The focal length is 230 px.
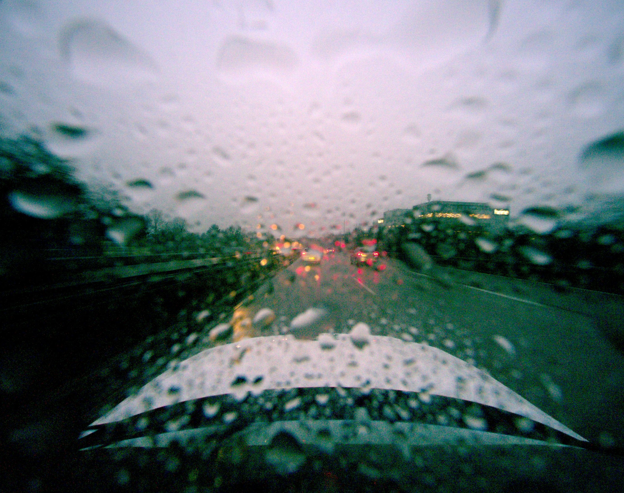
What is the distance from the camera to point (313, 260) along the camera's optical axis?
65.0 ft

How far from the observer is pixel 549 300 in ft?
21.3

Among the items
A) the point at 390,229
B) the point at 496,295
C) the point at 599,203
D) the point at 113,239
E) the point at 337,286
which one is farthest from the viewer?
the point at 390,229

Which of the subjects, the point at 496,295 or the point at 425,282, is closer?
the point at 496,295

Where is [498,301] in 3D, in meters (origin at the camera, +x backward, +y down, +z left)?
(-6.30, 1.50, -4.91)

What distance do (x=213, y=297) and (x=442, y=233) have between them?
27.3m

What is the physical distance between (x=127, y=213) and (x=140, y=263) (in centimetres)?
2921

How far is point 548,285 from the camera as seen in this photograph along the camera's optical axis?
8.68 m

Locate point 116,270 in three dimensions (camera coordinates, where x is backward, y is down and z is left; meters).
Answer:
(-4.32, 0.47, 3.69)

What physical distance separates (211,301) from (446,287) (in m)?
7.93

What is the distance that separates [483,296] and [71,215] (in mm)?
34917

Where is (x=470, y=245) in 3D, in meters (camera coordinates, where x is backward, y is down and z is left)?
(-20.08, 0.02, -13.27)

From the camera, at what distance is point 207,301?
6.30m

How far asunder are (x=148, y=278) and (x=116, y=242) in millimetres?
22994

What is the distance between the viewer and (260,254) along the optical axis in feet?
52.8

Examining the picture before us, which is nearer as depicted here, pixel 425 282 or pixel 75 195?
pixel 425 282

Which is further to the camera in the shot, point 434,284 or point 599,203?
point 599,203

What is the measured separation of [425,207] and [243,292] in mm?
26118

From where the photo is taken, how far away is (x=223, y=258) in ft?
31.1

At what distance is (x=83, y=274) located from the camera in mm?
3712

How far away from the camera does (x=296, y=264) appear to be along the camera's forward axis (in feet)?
64.8

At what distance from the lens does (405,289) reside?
317 inches

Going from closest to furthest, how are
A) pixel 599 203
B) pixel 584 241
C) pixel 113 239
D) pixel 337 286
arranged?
pixel 337 286
pixel 599 203
pixel 584 241
pixel 113 239
